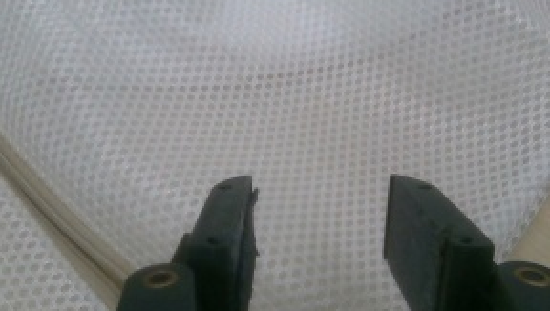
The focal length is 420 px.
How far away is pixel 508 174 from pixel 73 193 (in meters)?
0.17

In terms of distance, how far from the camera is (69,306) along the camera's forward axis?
122mm

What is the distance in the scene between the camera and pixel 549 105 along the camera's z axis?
0.556 feet

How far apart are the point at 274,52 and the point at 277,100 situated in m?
0.03

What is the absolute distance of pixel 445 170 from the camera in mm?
164

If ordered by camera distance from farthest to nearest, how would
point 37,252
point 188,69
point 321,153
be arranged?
point 188,69
point 321,153
point 37,252

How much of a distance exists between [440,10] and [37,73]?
18.4 centimetres

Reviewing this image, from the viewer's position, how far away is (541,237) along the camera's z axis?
150 millimetres

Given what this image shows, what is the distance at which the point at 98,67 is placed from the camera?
19.4 cm

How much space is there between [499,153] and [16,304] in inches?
7.21

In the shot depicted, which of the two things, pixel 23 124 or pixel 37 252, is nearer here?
pixel 37 252

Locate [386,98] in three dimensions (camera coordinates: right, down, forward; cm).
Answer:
(4.9, -2.5, 18.4)

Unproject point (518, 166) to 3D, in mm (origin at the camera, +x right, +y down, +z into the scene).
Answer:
(95, 5, 160)

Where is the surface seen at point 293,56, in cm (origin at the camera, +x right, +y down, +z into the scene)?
(0.9, -4.6, 19.5)

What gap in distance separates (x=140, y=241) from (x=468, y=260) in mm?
119

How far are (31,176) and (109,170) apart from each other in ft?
0.10

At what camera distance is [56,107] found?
0.588 ft

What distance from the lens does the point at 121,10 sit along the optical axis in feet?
0.67

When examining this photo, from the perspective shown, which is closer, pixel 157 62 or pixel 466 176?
pixel 466 176

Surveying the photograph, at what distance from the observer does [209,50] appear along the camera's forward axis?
19.7 cm

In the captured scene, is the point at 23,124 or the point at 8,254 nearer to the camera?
the point at 8,254

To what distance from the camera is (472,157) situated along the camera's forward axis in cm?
16.5

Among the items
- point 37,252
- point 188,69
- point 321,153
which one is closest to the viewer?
point 37,252
